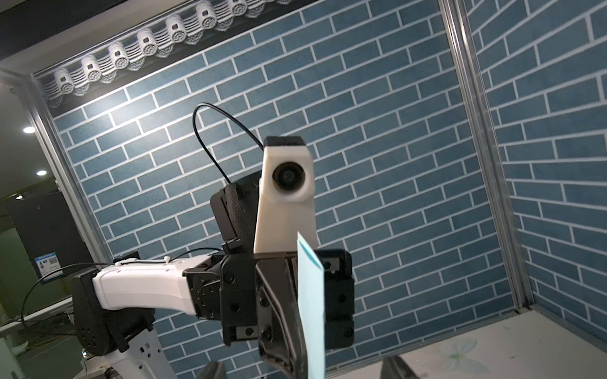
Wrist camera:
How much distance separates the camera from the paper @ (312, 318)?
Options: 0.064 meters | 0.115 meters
0.115 meters

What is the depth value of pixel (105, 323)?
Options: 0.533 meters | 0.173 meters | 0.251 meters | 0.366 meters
0.366 meters

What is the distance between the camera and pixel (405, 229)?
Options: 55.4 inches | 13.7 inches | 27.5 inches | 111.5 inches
27.5 inches

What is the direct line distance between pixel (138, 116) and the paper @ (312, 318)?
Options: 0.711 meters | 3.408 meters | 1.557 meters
0.711 meters

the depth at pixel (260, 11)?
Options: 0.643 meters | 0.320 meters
0.643 meters

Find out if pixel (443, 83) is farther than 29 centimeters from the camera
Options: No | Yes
Yes

